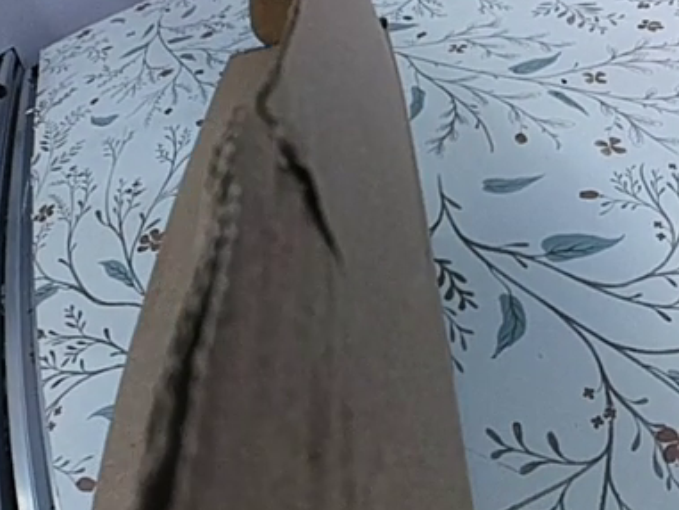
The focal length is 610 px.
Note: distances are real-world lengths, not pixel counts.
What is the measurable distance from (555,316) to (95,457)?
170 millimetres

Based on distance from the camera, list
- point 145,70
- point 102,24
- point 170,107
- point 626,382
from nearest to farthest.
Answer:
point 626,382
point 170,107
point 145,70
point 102,24

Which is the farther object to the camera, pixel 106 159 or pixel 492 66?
pixel 106 159

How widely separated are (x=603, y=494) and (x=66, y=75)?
488 mm

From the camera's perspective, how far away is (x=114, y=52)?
474 millimetres

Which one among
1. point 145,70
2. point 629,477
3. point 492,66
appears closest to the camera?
point 629,477

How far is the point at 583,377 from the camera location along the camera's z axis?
0.588 ft

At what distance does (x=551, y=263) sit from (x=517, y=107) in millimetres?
106

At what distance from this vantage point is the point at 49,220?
0.313 m

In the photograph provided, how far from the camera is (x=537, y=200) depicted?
239mm

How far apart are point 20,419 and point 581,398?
226mm

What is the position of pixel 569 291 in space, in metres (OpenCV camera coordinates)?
(0.081, 0.013, 0.203)

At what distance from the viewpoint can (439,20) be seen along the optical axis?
1.232ft

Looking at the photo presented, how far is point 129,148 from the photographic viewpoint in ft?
1.133

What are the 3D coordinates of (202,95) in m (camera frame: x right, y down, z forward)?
(-0.088, -0.100, 0.371)

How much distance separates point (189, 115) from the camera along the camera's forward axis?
1.168 ft

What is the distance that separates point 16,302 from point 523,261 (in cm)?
24.2

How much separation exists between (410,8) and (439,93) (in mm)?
125

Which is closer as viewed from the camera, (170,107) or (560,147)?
(560,147)

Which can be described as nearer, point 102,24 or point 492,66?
point 492,66

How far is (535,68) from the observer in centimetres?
31.1

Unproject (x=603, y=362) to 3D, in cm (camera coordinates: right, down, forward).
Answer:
(8.4, 3.5, 18.0)

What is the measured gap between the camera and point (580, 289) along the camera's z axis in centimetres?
20.3
